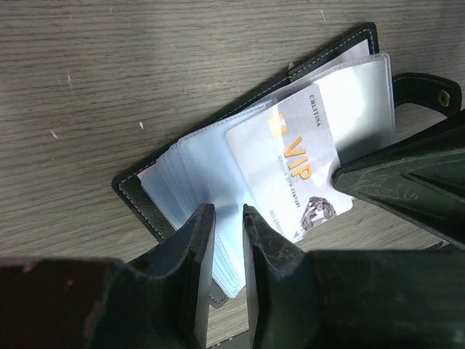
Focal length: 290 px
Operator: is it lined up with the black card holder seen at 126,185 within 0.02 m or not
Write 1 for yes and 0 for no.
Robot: 0
